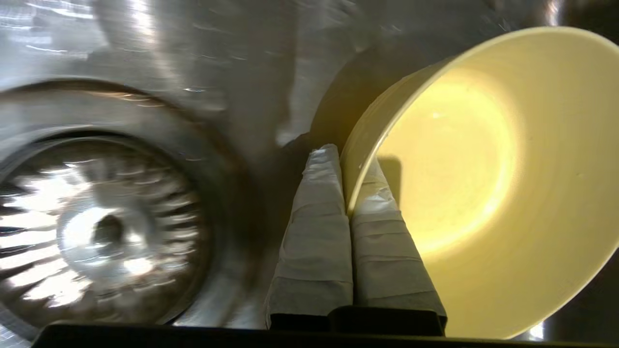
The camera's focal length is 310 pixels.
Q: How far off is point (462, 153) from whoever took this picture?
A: 17.6 cm
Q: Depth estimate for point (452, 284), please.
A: 17.3 cm
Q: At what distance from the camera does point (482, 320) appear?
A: 15.5 cm
